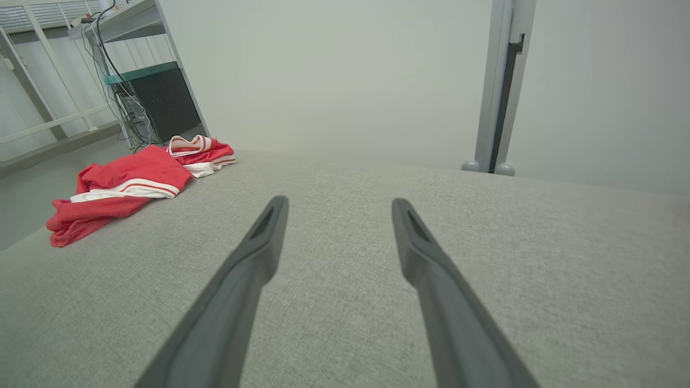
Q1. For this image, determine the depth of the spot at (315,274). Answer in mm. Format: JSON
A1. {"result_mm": 216}

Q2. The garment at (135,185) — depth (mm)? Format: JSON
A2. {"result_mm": 368}

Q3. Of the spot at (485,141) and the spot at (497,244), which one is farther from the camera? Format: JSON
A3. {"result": "spot at (485,141)"}

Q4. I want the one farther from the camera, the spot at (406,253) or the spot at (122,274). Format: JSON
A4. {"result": "spot at (122,274)"}

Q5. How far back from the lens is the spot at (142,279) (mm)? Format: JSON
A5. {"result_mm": 243}

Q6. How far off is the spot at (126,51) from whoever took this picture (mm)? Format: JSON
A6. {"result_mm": 2224}

